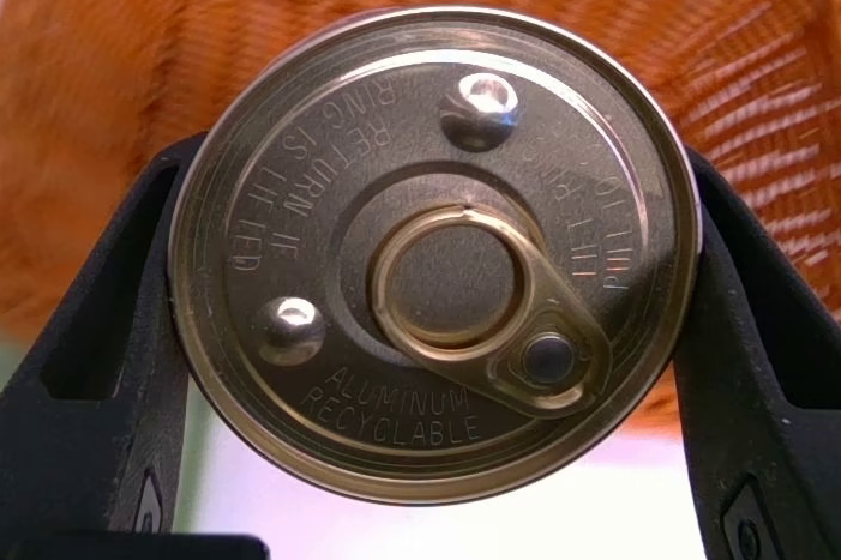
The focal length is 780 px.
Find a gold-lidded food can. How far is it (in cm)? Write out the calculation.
Position in the image: (437, 236)
Endpoints: (170, 254), (697, 254)
Span in pixels = 697 - 170 = 527 px
True span ≈ 6.6 cm
Depth = focal length × true span / span in pixels = 780 × 6.6 / 527 = 9.8 cm
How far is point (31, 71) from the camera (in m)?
0.24
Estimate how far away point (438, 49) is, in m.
0.10
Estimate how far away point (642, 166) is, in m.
0.10
